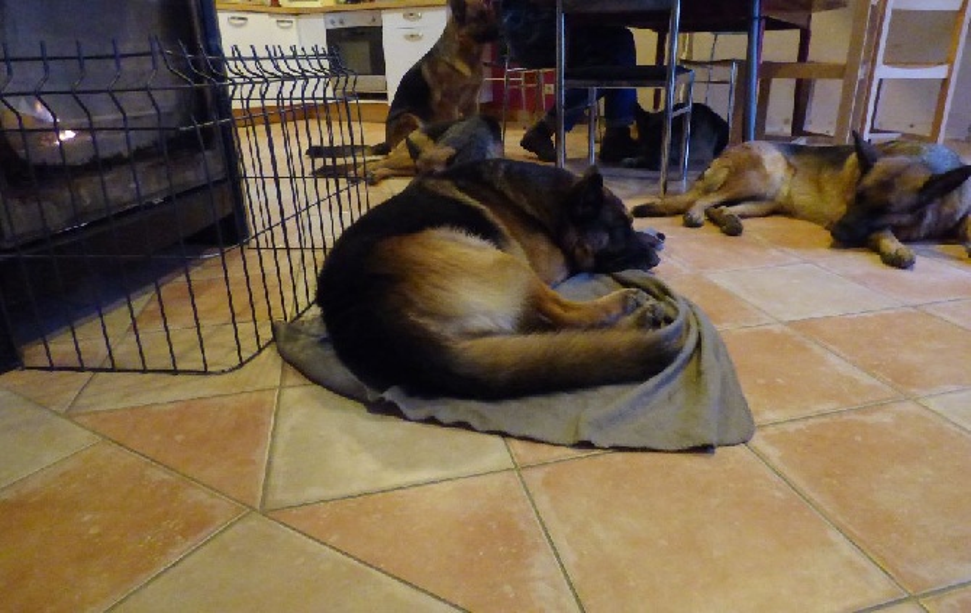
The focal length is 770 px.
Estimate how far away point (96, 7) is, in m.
1.81
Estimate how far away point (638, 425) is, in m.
1.18
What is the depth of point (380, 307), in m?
1.23
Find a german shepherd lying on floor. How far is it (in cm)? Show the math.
Position in the image: (492, 287)
Edge pixels: (318, 284), (665, 310)
Size in the image = sqrt((665 - 318)**2 + (310 - 284)**2) = 348 px
True size ~ 60.2 cm
Distance from the camera = focal length * true size / size in the image = 770 * 60.2 / 348 = 133.2 cm
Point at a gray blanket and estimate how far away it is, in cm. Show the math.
Position in the image: (574, 415)
Edge pixels: (278, 349), (744, 397)
Size in the image = sqrt((744 - 278)**2 + (397 - 349)**2) = 468 px
True size ~ 74.4 cm
Distance from the camera = focal length * true size / size in the image = 770 * 74.4 / 468 = 122.4 cm
